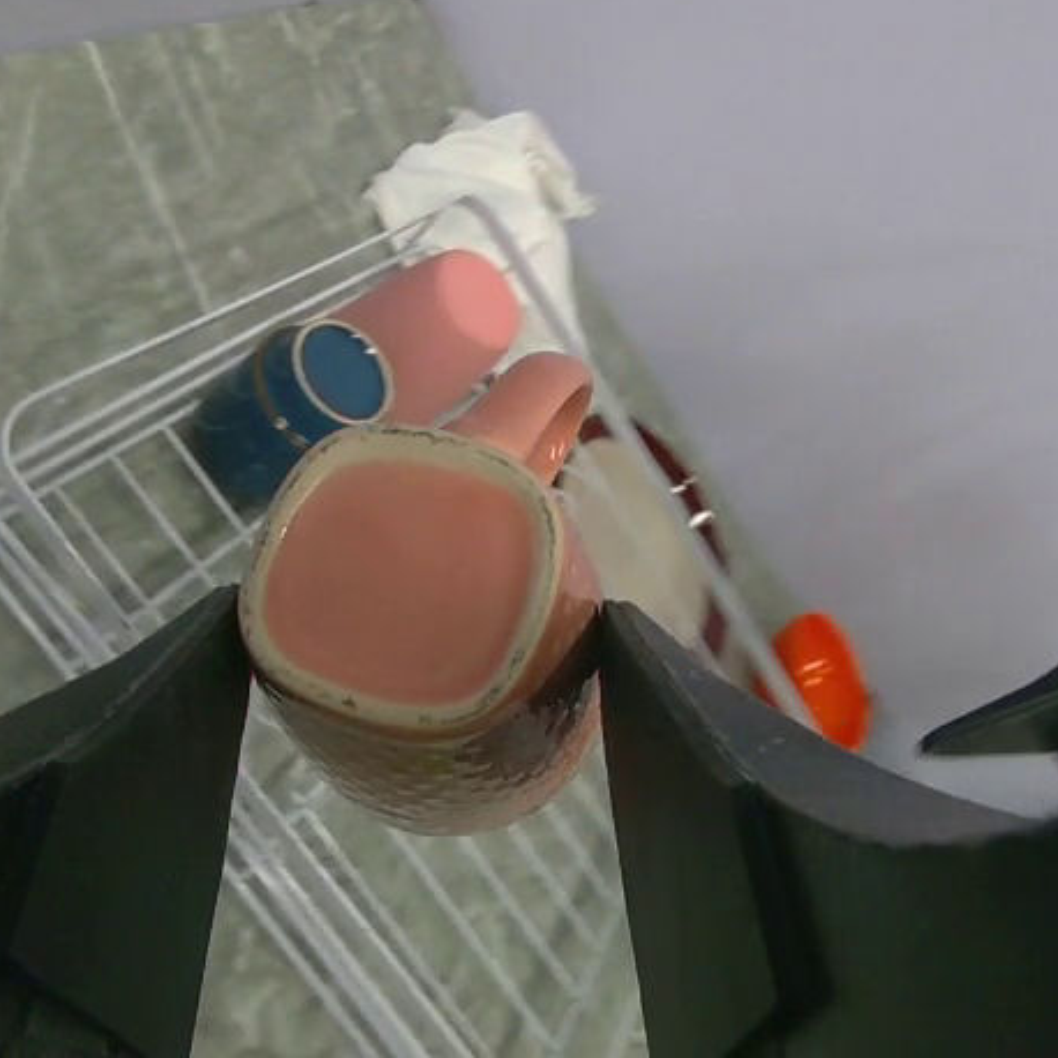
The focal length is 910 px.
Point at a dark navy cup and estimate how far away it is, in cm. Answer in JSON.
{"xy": [315, 382], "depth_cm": 37.1}
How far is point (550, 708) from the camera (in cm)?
14.2
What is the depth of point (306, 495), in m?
0.135
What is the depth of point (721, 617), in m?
0.721
